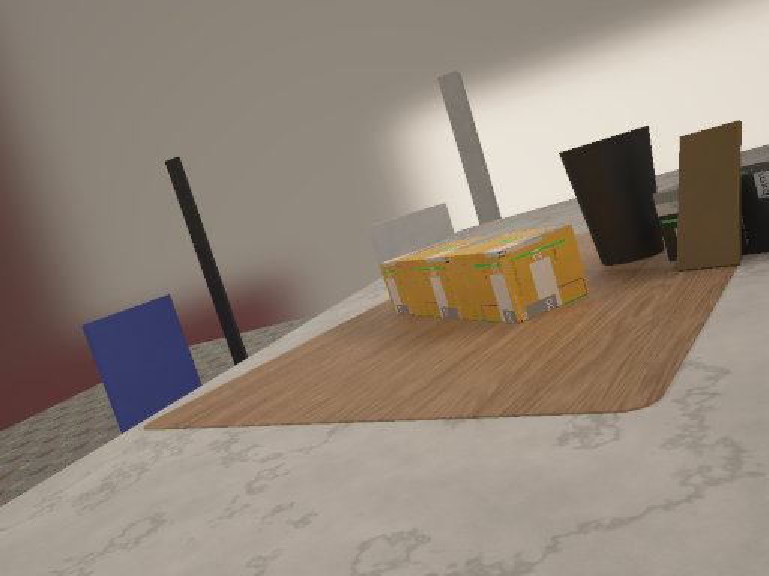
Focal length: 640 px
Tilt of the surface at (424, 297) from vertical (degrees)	0
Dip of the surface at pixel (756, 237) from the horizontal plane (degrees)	90
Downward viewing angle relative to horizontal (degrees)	7
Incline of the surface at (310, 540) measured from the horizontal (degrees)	0
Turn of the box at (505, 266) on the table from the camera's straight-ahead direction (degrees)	22
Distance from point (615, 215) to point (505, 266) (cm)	15.4
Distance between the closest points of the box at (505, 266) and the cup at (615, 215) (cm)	7.3
